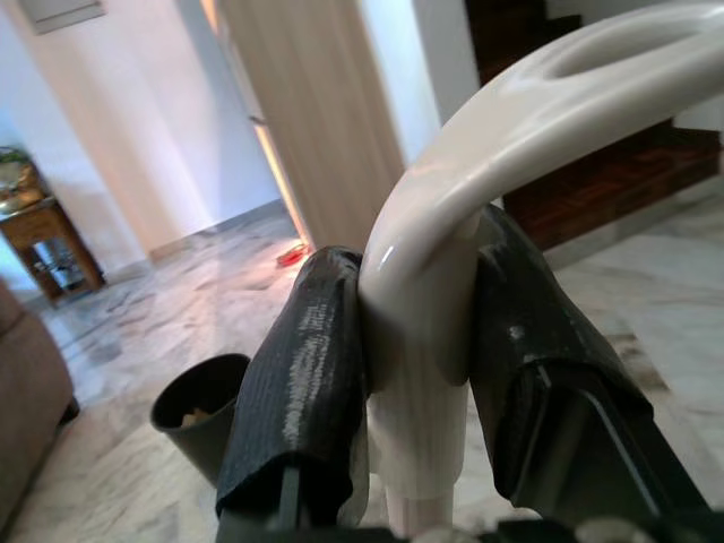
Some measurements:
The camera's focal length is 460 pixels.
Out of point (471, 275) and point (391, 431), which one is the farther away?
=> Point (391, 431).
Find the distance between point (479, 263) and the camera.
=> About 73 mm.
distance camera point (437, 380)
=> About 81 mm.
